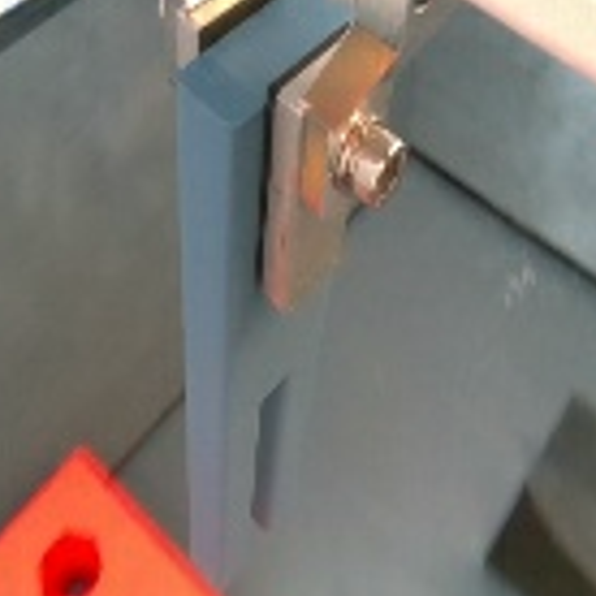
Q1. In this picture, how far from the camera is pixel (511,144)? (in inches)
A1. ~23.9 inches

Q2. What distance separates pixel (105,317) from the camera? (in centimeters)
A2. ~44.0 centimeters

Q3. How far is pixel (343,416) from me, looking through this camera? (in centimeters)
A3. ~49.0 centimeters

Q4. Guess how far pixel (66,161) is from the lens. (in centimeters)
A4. ~42.8 centimeters

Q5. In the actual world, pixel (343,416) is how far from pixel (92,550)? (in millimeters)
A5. ~195 millimeters

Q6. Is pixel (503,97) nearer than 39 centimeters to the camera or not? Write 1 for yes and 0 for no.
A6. 0

